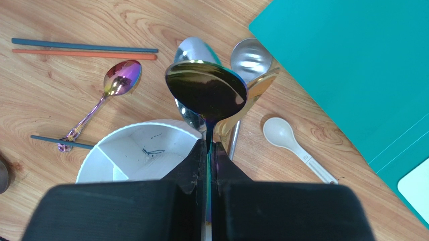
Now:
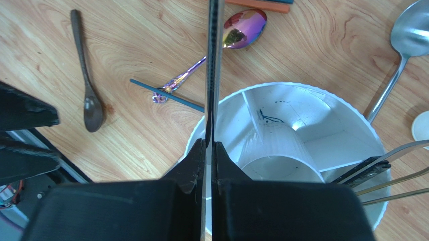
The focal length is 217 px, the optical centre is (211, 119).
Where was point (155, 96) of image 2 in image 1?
[60, 146]
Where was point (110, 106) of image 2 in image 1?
[16, 164]
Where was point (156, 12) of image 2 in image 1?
[45, 72]
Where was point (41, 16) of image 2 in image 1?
out of view
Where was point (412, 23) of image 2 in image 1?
[240, 59]
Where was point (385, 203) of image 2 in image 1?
hidden
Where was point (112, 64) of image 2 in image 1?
[11, 124]
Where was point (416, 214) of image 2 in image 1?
hidden
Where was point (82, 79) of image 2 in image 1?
out of view
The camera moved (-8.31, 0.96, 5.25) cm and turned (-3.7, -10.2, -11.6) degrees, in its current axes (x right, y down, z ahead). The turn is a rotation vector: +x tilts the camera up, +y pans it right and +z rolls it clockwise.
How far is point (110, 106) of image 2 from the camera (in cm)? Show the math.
Same point in image 1: (16, 164)
Lens distortion: small
Corrected for the turn = (16, 164) rotated by (3.7, 10.2, 11.6) degrees = (74, 114)
Parallax in x = 74 − 110 = -36 px
Pixels from centre = 74 − 211 = -137 px
Depth = (focal length × move right − pixels from centre × move ahead) ÷ parallax = (217 × (-8.31) − (-137) × 5.25) ÷ (-36) = (-1803.27 − (-719.25)) ÷ (-36) = -1084.02 ÷ (-36) = 30.1 cm
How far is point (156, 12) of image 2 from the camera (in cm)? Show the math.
Same point in image 1: (45, 72)
Lens distortion: small
Corrected for the turn = (45, 72) rotated by (3.7, 10.2, 11.6) degrees = (109, 37)
Parallax in x = 109 − 156 = -47 px
Pixels from centre = 109 − 211 = -102 px
Depth = (focal length × move right − pixels from centre × move ahead) ÷ parallax = (217 × (-8.31) − (-102) × 5.25) ÷ (-47) = (-1803.27 − (-535.5)) ÷ (-47) = -1267.77 ÷ (-47) = 27.0 cm
